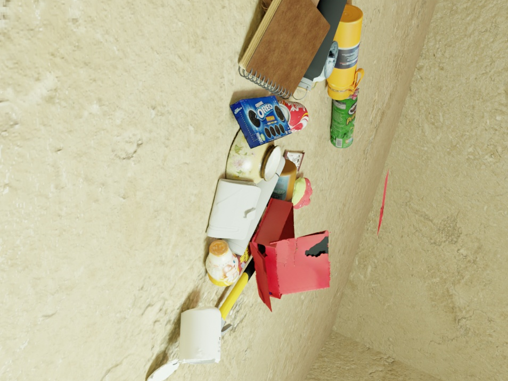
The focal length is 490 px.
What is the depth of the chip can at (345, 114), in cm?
143.3
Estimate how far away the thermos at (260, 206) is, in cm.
100.8
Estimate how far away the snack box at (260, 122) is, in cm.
87.2
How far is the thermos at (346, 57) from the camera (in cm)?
118.2
